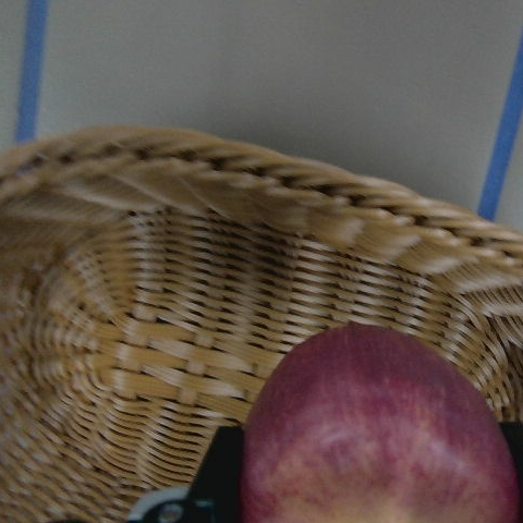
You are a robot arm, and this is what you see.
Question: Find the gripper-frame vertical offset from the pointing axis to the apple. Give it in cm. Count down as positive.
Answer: -1.9

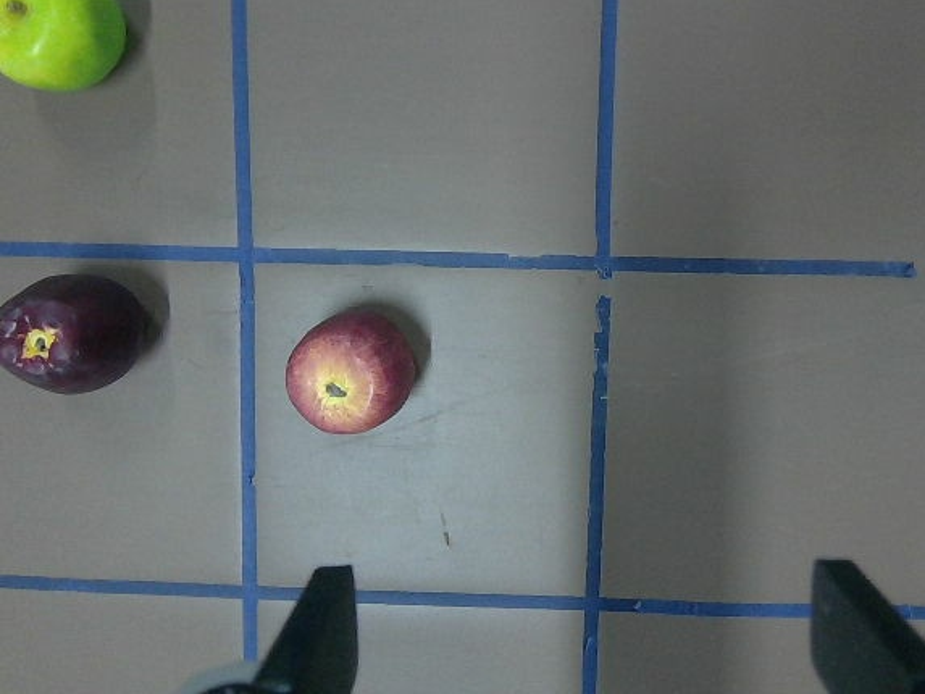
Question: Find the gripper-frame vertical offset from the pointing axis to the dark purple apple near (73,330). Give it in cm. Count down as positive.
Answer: -1.3

